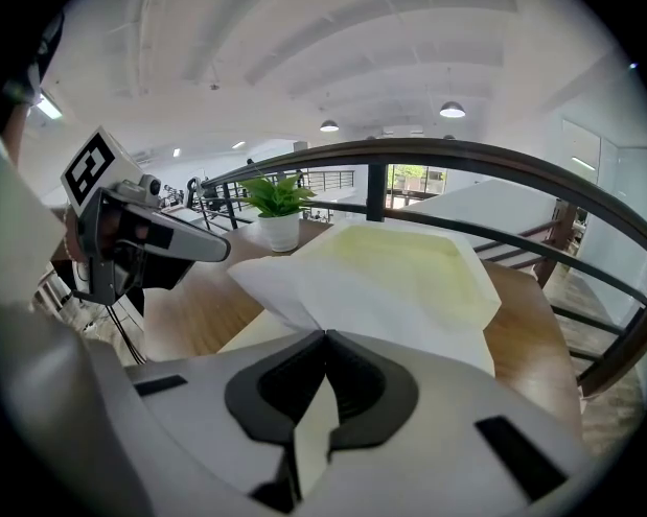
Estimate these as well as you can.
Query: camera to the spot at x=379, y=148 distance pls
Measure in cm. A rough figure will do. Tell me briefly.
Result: 41 centimetres from the camera.
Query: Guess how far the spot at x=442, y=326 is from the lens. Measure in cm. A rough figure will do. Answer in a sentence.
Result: The camera is 18 centimetres from the spot at x=442, y=326.
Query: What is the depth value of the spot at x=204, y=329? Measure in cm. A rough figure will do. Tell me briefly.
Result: 20 centimetres or so.
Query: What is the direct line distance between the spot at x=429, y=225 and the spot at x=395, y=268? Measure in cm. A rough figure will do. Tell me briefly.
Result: ~27 centimetres
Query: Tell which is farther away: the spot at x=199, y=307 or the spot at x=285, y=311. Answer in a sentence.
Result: I'd go with the spot at x=199, y=307.
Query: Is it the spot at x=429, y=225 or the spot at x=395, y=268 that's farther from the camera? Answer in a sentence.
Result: That would be the spot at x=429, y=225.
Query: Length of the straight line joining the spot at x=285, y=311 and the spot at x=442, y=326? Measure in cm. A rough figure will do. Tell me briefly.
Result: About 20 centimetres, straight-line.
